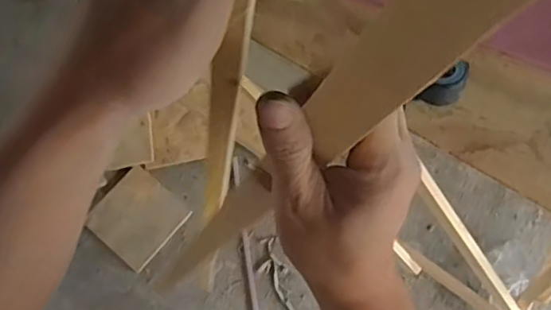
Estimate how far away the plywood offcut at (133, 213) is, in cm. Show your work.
Edge pixels: (163, 186), (108, 247)
Real span: about 22.6 cm
Span in pixels = sqrt((163 - 108)^2 + (247 - 186)^2) = 82 px
Focal length: about 540 px
Distance = focal length * real span / span in pixels = 540 * 22.6 / 82 = 148.8 cm
